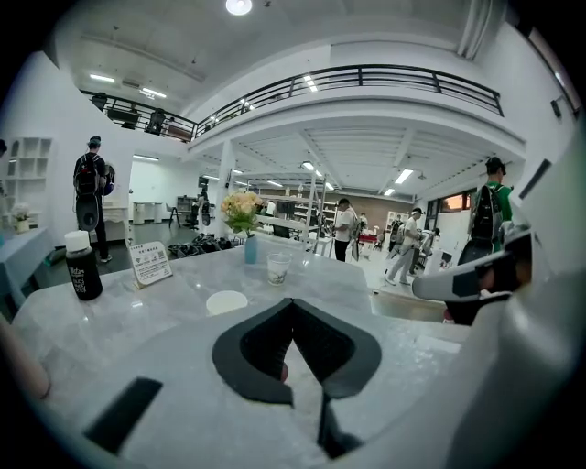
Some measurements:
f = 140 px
Operator: Between the surface at column 360, row 158 and the surface at column 321, row 136, which is further from where the shot was taken?
Robot: the surface at column 360, row 158
Operator: How much is the distance from the surface at column 364, row 139 to the surface at column 321, row 136? Round it.
Robot: 0.9 m
Operator: How far from the camera would you say the surface at column 183, row 208 is? Round it.
Robot: 4.1 m
Operator: Work out how far the surface at column 203, row 118 is from the camera's viewpoint. Round it.
Robot: 3.4 m
Operator: Tell me the distance between the camera and the surface at column 364, row 139. Round it.
Robot: 2.4 m
Operator: what depth is the surface at column 291, row 237 at
Round it.
Robot: 3.2 m
